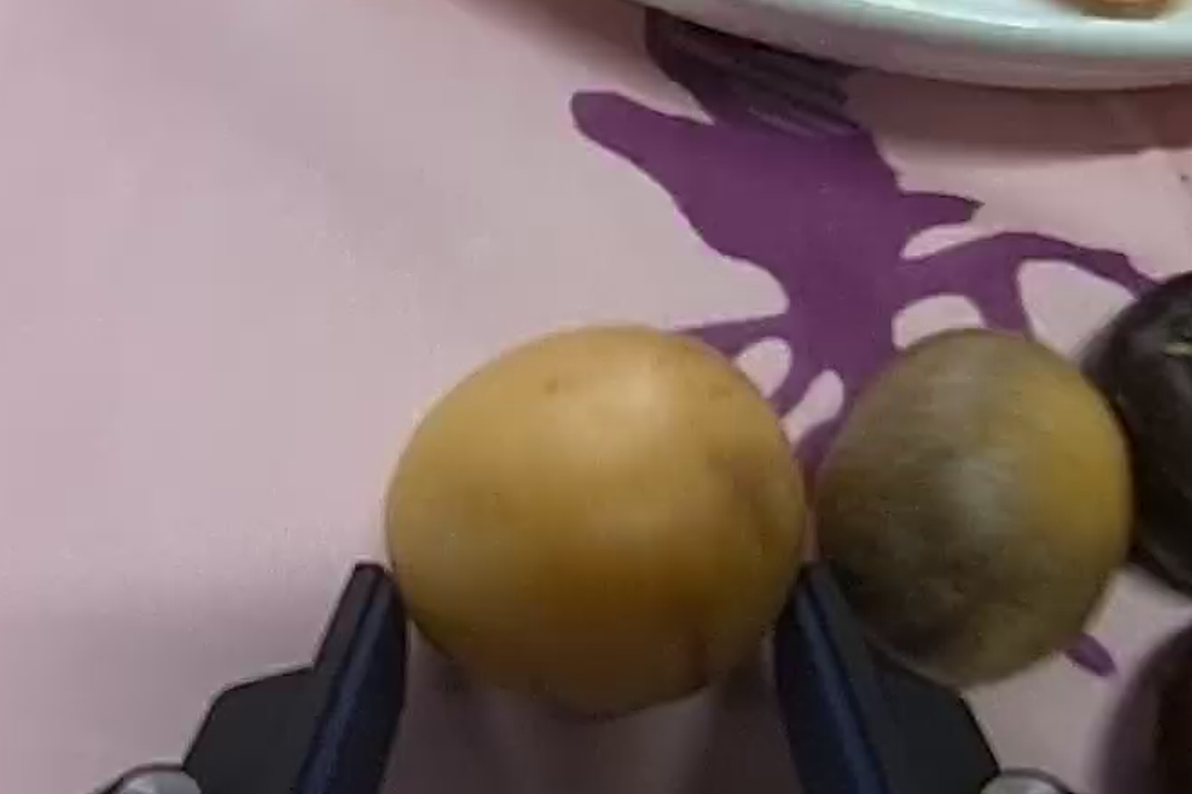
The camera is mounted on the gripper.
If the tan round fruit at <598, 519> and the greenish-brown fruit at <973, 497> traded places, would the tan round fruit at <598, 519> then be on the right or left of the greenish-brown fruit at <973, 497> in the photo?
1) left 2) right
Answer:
2)
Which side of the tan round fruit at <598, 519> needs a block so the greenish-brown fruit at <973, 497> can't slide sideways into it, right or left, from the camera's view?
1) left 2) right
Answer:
2)
